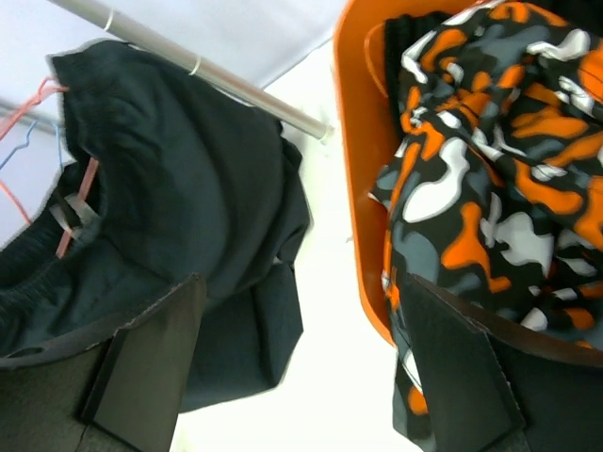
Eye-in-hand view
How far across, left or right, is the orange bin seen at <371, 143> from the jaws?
Should be 0.070 m right.

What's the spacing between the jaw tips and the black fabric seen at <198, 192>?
Estimated at 0.314 m.

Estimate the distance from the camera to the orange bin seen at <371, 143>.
About 0.375 m from the camera.

